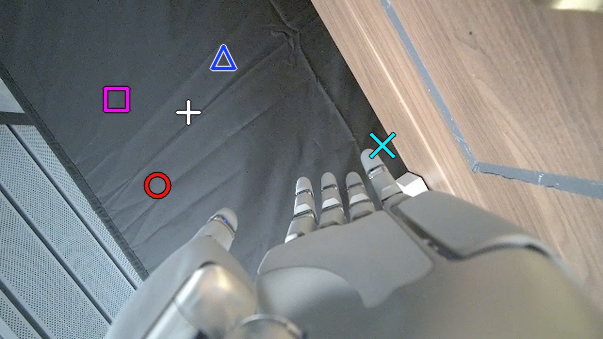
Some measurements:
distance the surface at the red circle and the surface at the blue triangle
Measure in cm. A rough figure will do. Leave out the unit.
38
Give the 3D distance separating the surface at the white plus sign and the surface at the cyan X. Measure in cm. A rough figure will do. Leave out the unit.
54
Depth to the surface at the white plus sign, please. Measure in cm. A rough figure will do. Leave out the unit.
58
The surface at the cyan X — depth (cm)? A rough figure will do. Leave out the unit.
58
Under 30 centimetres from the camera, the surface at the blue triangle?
no
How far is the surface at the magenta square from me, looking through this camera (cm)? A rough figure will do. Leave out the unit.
59
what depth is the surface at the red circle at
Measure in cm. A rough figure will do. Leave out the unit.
61
